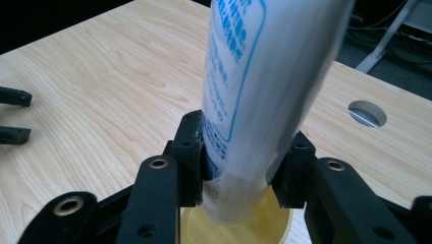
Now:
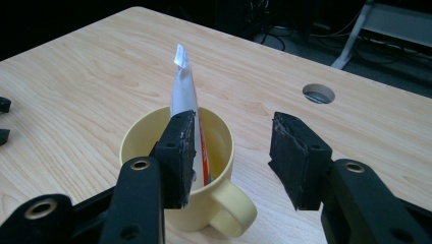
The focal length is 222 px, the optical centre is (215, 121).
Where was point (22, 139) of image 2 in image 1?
[43, 140]
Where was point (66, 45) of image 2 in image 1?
[89, 31]
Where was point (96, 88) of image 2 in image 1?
[119, 86]
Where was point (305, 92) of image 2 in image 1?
[349, 108]
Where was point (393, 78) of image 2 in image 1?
[430, 81]
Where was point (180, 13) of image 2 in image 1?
out of view
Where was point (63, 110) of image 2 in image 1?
[85, 109]
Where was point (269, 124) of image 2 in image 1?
hidden
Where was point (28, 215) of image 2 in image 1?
on the gripper
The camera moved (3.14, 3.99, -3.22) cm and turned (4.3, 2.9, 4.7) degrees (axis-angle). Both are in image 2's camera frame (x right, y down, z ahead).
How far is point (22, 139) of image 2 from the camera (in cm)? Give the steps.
Same point in image 1: (43, 140)
Lens distortion: small
Corrected for the turn = (43, 140) rotated by (-4.3, -2.9, -4.7) degrees = (25, 173)
Parallax in y = 173 − 139 = 34 px
Pixels from centre = 173 − 121 = 52 px
Depth = (focal length × move down − pixels from centre × move ahead) ÷ parallax = (222 × 3.99 − 52 × (-3.22)) ÷ 34 = (885.78 − (-167.44)) ÷ 34 = 1053.22 ÷ 34 = 31.0 cm
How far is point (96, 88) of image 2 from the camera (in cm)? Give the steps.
Same point in image 1: (119, 86)
Lens distortion: small
Corrected for the turn = (119, 86) rotated by (-4.3, -2.9, -4.7) degrees = (104, 111)
Parallax in y = 111 − 88 = 23 px
Pixels from centre = 111 − 121 = -10 px
Depth = (focal length × move down − pixels from centre × move ahead) ÷ parallax = (222 × 3.99 − (-10) × (-3.22)) ÷ 23 = (885.78 − 32.2) ÷ 23 = 853.58 ÷ 23 = 37.1 cm
